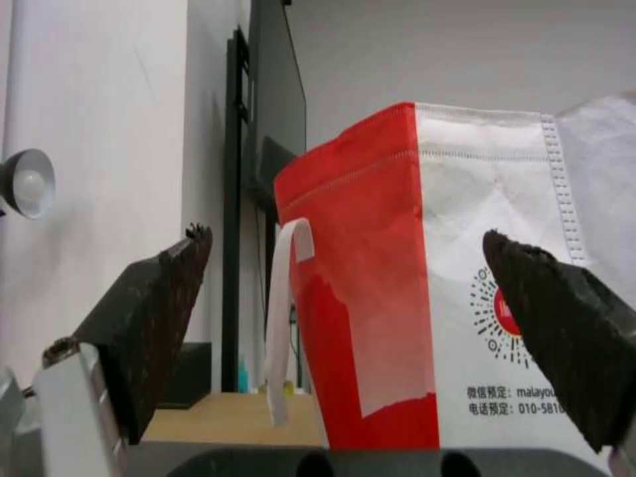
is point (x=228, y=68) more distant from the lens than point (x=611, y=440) Yes
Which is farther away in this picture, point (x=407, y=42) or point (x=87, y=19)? Point (x=407, y=42)
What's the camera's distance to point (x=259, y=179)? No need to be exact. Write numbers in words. Eighty-five centimetres
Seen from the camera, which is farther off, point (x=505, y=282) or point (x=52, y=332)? Point (x=52, y=332)
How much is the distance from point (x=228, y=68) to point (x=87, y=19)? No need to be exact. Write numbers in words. Forty-two centimetres
